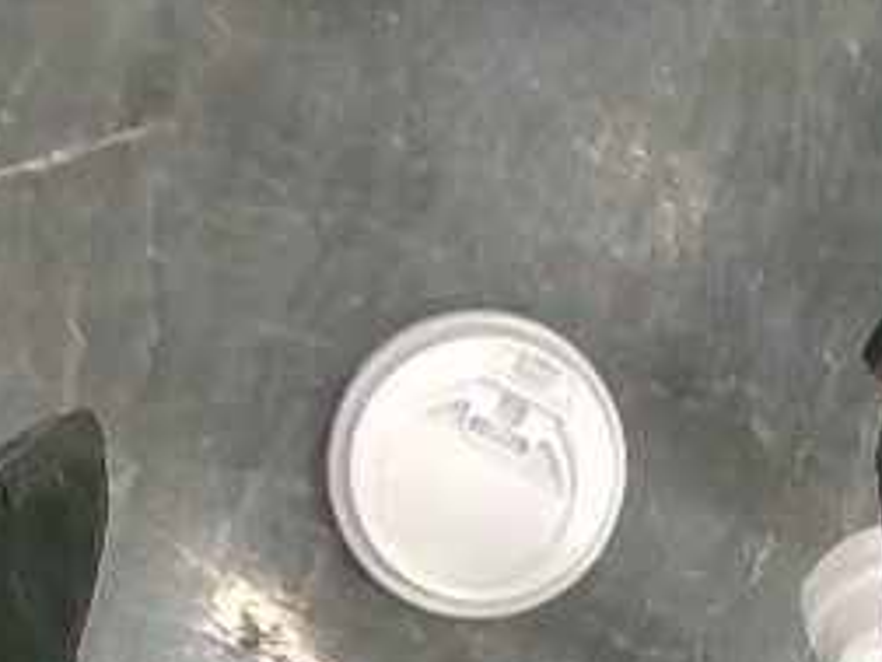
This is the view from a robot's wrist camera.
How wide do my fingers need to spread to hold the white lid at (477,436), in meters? approximately 0.086 m
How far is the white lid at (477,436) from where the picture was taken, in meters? approximately 0.403 m
